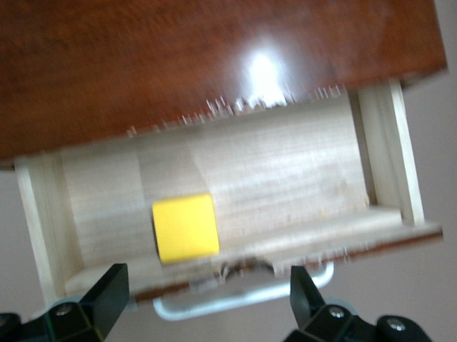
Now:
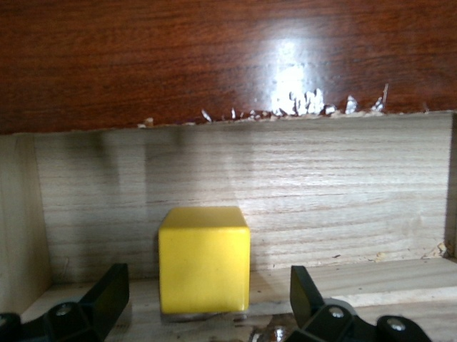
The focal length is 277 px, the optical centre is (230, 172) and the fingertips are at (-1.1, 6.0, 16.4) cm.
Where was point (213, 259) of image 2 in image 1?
[190, 220]
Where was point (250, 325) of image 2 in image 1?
[222, 261]
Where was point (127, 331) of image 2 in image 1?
[139, 280]
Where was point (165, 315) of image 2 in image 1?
[164, 266]
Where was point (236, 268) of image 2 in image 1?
[206, 224]
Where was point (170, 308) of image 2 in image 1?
[165, 258]
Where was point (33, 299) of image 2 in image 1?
[71, 275]
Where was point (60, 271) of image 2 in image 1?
[88, 256]
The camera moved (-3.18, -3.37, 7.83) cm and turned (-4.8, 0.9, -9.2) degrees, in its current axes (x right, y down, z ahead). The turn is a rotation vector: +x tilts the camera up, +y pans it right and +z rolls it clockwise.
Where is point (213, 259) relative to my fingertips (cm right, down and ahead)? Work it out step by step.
Same point in image 1: (190, 220)
Lens distortion: small
Without the rotation = (190, 220) rotated by (4.8, -0.9, 9.2) degrees = (181, 189)
Shift in y = 189 - 259 = -70 px
Pixels from centre = 189 - 172 = 17 px
Depth = (focal length * move down - pixels from centre * move ahead) / shift = (277 * (-3.37) - 17 * 7.83) / (-70) = (-933.49 - 133.11) / (-70) = -1066.6 / (-70) = 15.2 cm
Right of the camera = (x - centre x) * depth / focal length = (213 - 230) * 15.2 / 277 = -0.9 cm
Down from the camera = (y - centre y) * depth / focal length = (259 - 172) * 15.2 / 277 = 4.8 cm
From the fingertips = (right, down, depth) - fingertips = (-0.9, 4.8, 15.2) - (-1.1, 6.0, 16.4) = (0.2, -1.2, -1.2) cm
Between the fingers? maybe
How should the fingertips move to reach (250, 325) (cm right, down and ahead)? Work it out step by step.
Same point in image 1: (222, 261)
Lens distortion: small
Without the rotation = (222, 261) rotated by (4.8, -0.9, 9.2) degrees = (206, 233)
Shift in y = 233 - 325 = -92 px
Pixels from centre = 233 - 172 = 61 px
Depth = (focal length * move down - pixels from centre * move ahead) / shift = (277 * (-3.37) - 61 * 7.83) / (-92) = (-933.49 - 477.63) / (-92) = -1411.12 / (-92) = 15.3 cm
Right of the camera ~ 1.2 cm
Down from the camera ~ 8.6 cm
From the fingertips = (right, down, depth) - fingertips = (1.2, 8.6, 15.3) - (-1.1, 6.0, 16.4) = (2.3, 2.6, -1.1) cm
Between the fingers? no
